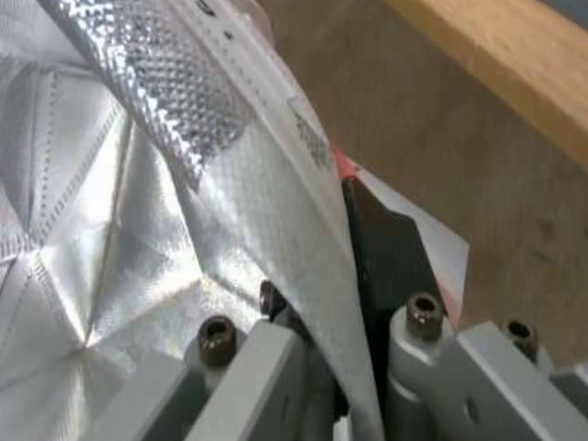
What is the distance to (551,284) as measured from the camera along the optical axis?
857mm

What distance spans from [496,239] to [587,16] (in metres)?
0.76

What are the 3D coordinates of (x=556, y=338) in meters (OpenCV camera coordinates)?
(0.492, 0.165, 0.819)

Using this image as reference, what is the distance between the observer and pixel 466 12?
245 mm

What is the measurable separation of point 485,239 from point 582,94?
0.78m

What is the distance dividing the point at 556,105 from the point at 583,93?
0.01m

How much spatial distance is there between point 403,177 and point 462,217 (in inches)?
6.08

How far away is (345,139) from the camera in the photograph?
1129 millimetres

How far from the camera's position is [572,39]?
21.8 cm

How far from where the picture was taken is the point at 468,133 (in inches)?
40.55

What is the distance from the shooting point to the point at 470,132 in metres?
1.03

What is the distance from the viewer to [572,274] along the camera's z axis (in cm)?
85.3

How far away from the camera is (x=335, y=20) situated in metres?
1.29

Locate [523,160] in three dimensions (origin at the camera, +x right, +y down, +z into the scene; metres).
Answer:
(0.513, -0.102, 0.966)

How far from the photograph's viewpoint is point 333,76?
3.996 feet

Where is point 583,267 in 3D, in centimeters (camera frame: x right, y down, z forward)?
(56.9, 6.9, 85.0)
